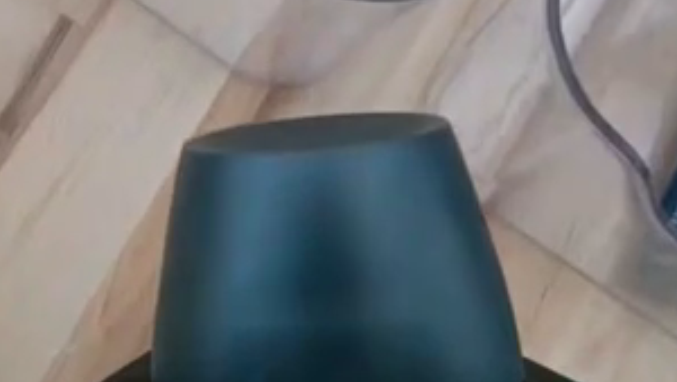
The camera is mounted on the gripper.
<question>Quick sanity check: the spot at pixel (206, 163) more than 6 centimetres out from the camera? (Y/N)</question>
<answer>Y.</answer>
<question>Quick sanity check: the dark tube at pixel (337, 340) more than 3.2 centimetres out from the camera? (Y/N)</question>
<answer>Y.</answer>
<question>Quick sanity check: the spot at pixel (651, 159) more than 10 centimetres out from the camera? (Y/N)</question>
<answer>Y.</answer>
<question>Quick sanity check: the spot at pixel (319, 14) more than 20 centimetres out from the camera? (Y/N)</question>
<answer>Y.</answer>
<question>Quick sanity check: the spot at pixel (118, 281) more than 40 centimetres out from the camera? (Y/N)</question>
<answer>N.</answer>
